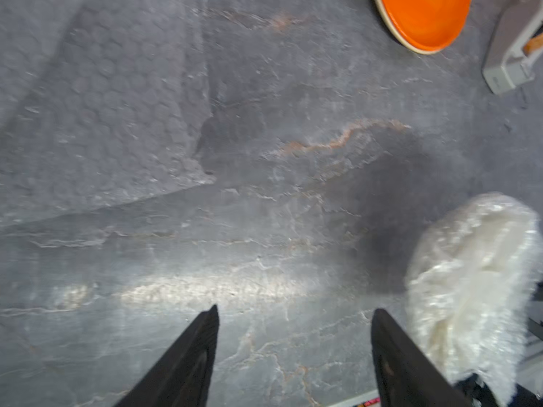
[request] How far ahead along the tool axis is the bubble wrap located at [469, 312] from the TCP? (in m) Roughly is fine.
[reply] 0.07 m
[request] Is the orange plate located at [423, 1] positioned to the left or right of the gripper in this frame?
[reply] right
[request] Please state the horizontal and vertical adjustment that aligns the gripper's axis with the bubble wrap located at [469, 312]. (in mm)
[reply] right: 148 mm, then down: 84 mm
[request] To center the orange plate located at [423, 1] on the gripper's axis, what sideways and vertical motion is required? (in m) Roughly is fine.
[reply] right: 0.16 m, then up: 0.14 m
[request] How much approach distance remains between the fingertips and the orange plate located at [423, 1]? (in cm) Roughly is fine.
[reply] 28 cm
